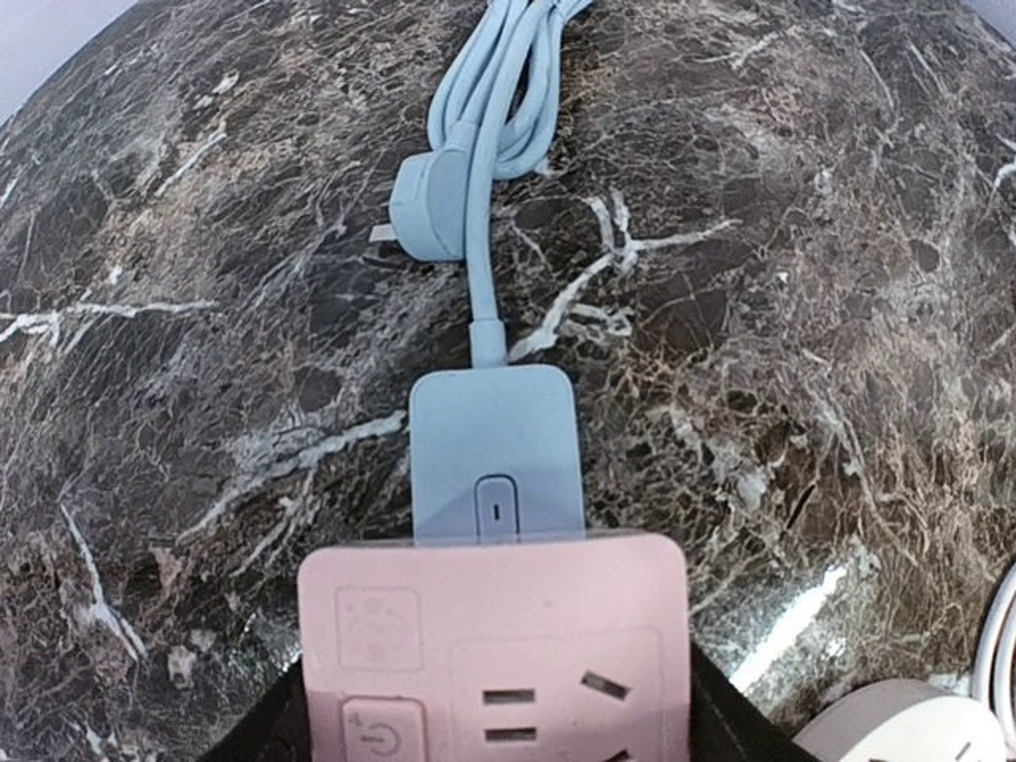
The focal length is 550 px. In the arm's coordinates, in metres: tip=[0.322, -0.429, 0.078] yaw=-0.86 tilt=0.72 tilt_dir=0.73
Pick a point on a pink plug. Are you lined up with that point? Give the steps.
Pink plug: pixel (534, 651)
Where the gripper would land if it went straight down: (507, 671)
Offset right in the image ≈ 0.004 m
Offset up in the image ≈ 0.008 m
Image right, in the arm's axes = (cos(yaw), sin(yaw)) = (cos(-0.86), sin(-0.86)) = (0.652, -0.758)
Image up, in the arm's axes = (-sin(yaw), cos(yaw)) = (0.758, 0.652)
Move = offset right * image right + offset up * image up = 0.004 * (0.652, -0.758) + 0.008 * (0.758, 0.652) = (0.009, 0.002) m
Goal = tip + move = (0.322, -0.429) + (0.009, 0.002) = (0.331, -0.427) m
Length of the move = sqrt(0.009^2 + 0.002^2) = 0.009 m
Lined up (within 0.02 m)? 0.009 < 0.02, so yes
